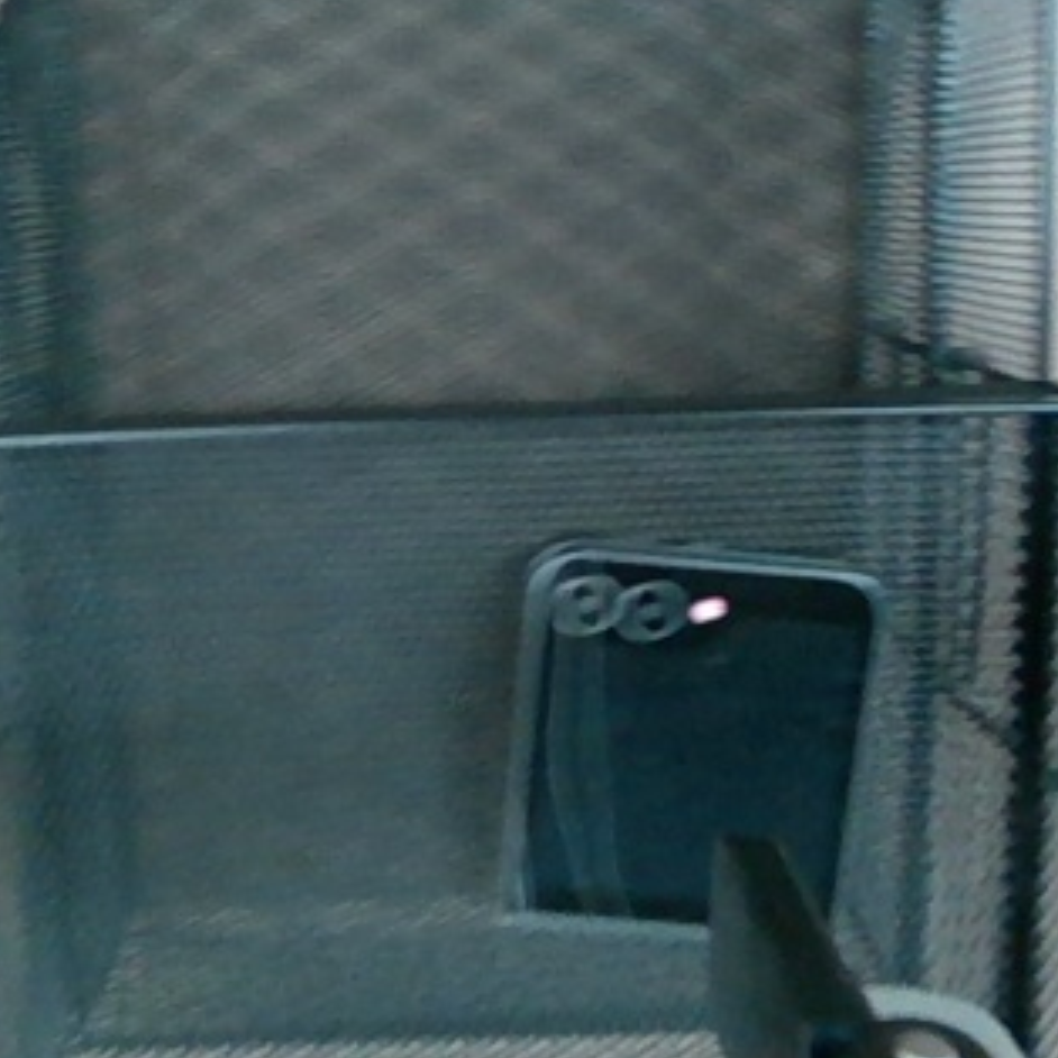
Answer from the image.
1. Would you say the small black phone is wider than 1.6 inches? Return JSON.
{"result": true}
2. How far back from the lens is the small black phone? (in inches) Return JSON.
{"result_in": 10.6}
